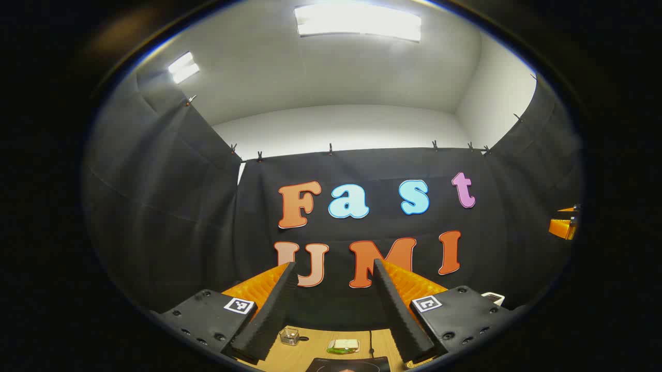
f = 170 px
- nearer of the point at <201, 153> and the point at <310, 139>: point at <201, 153>
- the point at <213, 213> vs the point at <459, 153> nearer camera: point at <213, 213>
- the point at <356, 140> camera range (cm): 166
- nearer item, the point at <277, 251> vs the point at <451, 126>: point at <277, 251>
